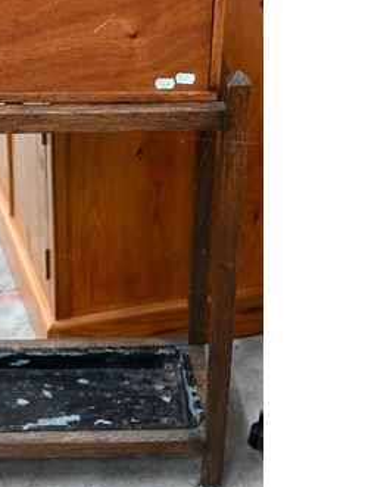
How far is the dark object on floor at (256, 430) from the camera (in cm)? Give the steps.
Edges: (261, 408), (261, 452)
Real span: about 8.6 cm
Span in pixels = 452 - 408 = 44 px
Focal length: about 1020 px
Distance from the camera = focal length * real span / span in pixels = 1020 * 8.6 / 44 = 199.4 cm
